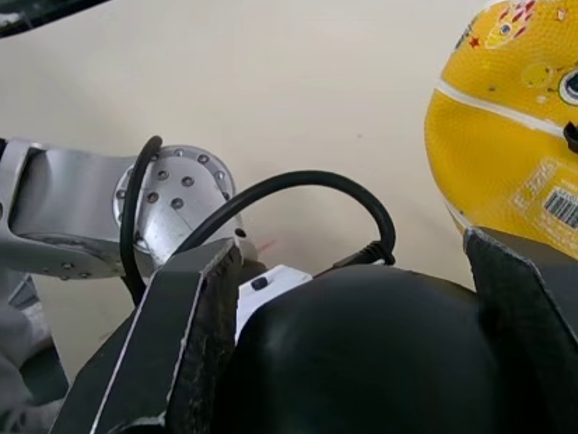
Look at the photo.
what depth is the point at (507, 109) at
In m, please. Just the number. 0.260
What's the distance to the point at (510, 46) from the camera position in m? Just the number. 0.247
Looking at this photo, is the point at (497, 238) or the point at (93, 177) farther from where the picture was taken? point at (93, 177)
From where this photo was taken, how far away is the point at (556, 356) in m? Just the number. 0.066
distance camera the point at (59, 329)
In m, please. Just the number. 0.332
